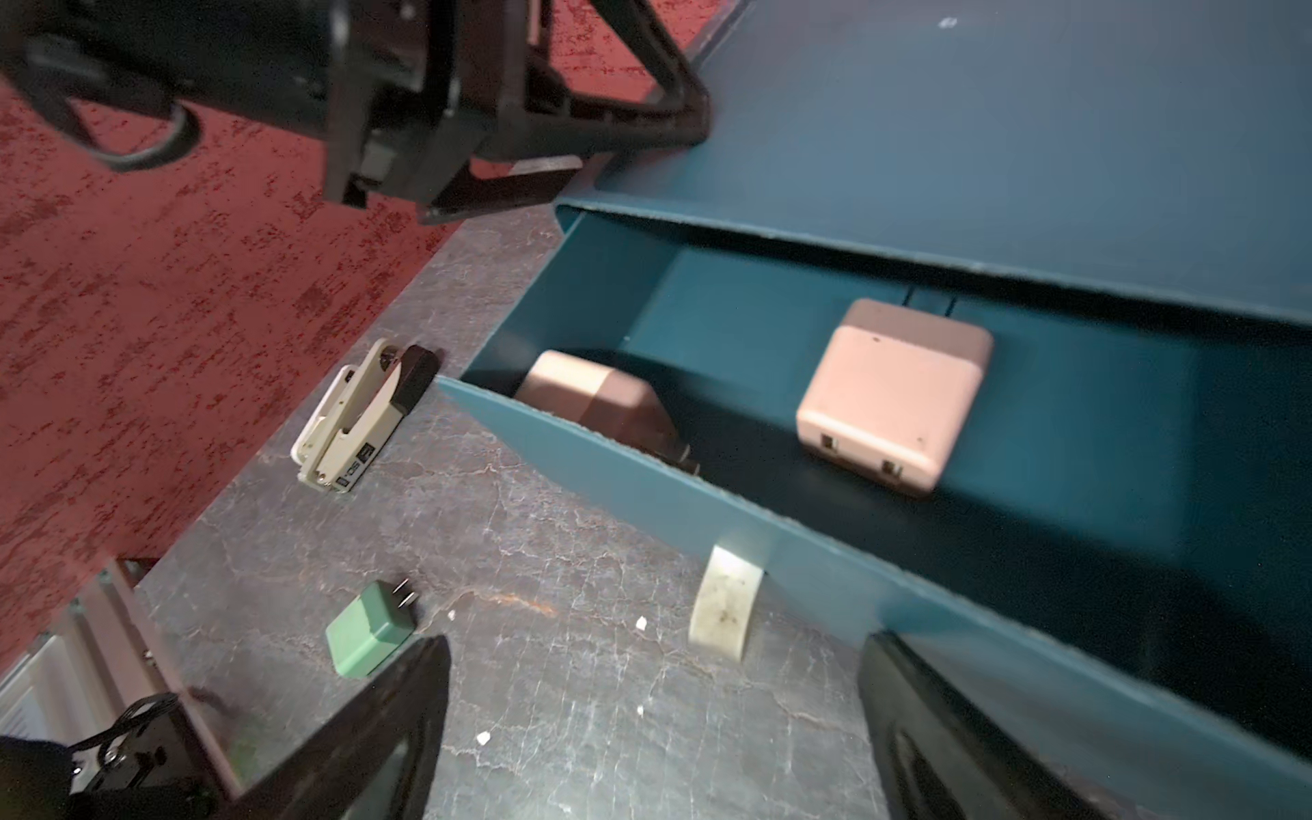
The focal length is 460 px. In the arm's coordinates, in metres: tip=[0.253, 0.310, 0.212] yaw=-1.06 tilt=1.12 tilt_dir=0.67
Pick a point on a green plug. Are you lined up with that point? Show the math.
Green plug: at (371, 627)
Spot straight below the gripper: (760, 725)
Gap right in the picture: about -0.251 m
Gap up in the picture: about 0.053 m
Picture right, in the arm's axes = (cos(yaw), sin(yaw)) = (cos(-1.06), sin(-1.06)) = (0.489, -0.872)
Picture up, in the arm's axes = (-sin(yaw), cos(yaw)) = (0.872, 0.489)
Move = gap right * picture right + gap up * picture up = -0.251 * (0.489, -0.872) + 0.053 * (0.872, 0.489) = (-0.077, 0.245) m
Goal = tip + move = (0.253, 0.310) + (-0.077, 0.245) = (0.176, 0.555) m
Distance to move = sqrt((-0.077)^2 + 0.245^2) = 0.257 m
Lined up (within 0.02 m)? 0.257 >= 0.02, so no
